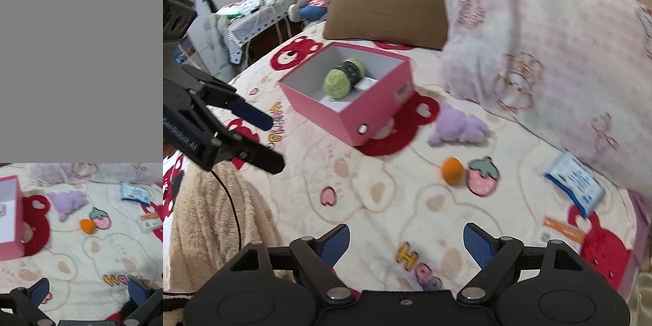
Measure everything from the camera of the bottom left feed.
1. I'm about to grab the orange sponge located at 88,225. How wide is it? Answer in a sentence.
The orange sponge located at 88,225 is roughly 2.0 inches across.
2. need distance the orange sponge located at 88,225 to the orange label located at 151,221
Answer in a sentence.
Taking depth into account, the orange sponge located at 88,225 and the orange label located at 151,221 are 8.7 inches apart.
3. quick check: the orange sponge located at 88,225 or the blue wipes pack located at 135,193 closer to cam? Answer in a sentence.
Between the orange sponge located at 88,225 and the blue wipes pack located at 135,193, the one more in the foreground is the orange sponge.
